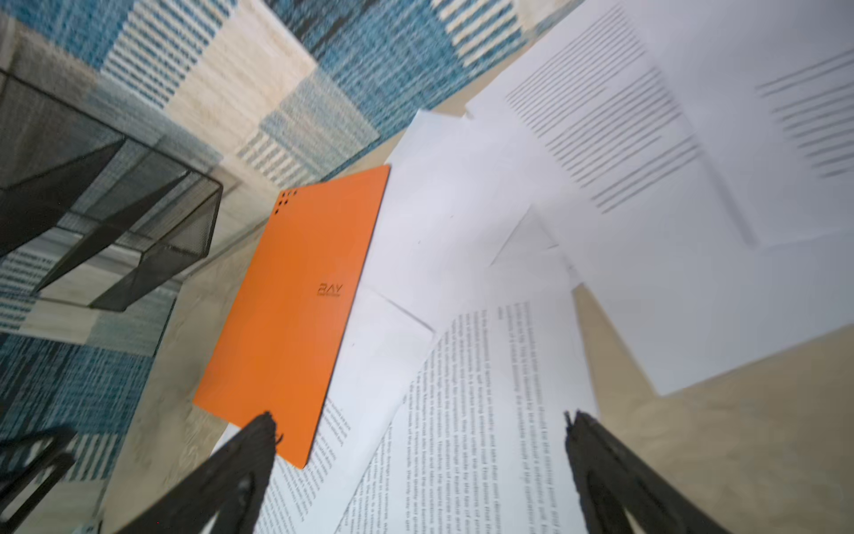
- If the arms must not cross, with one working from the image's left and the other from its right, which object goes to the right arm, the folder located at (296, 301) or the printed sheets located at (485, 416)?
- the printed sheets
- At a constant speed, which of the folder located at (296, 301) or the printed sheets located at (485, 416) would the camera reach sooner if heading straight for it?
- the printed sheets
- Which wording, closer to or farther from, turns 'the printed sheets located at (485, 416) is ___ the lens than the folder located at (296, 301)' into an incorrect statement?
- farther from
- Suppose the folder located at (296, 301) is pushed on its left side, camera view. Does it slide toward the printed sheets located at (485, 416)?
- yes
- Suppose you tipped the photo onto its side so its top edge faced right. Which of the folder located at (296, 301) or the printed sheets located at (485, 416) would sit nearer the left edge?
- the printed sheets
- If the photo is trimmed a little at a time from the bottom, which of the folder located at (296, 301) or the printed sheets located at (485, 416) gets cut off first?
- the printed sheets
